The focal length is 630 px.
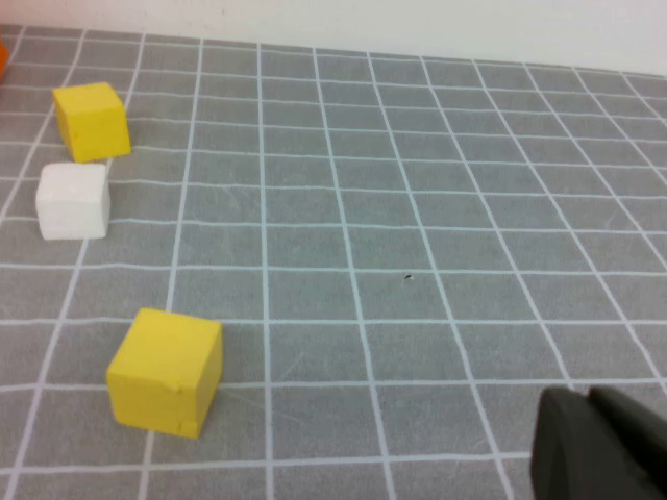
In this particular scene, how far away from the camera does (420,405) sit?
28.7cm

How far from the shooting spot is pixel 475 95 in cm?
52.7

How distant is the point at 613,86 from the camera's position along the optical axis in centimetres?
56.9

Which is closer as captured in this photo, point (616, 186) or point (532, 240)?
point (532, 240)

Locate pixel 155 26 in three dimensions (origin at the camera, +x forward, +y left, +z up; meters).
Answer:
(0.537, 0.148, 0.200)

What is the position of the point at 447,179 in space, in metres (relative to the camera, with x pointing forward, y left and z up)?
(0.430, -0.079, 0.057)

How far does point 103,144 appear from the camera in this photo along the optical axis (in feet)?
1.30

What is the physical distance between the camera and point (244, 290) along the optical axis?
0.33m

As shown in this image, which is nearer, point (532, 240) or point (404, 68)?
point (532, 240)

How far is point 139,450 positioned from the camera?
10.04 inches

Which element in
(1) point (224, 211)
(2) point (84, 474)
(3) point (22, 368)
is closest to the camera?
(2) point (84, 474)

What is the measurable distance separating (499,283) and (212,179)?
18.7 cm

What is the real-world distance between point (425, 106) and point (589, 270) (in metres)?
0.20

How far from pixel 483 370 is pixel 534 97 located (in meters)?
0.31

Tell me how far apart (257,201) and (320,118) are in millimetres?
117

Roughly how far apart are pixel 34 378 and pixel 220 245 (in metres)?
0.12

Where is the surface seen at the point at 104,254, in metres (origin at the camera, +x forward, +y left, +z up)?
(0.336, 0.120, 0.005)

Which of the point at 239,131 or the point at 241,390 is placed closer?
the point at 241,390

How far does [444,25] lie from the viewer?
1.827 ft

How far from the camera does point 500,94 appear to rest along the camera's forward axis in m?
0.53

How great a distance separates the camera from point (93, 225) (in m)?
0.34

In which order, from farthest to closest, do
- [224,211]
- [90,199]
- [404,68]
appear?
[404,68] → [224,211] → [90,199]

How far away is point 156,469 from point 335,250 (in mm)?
158
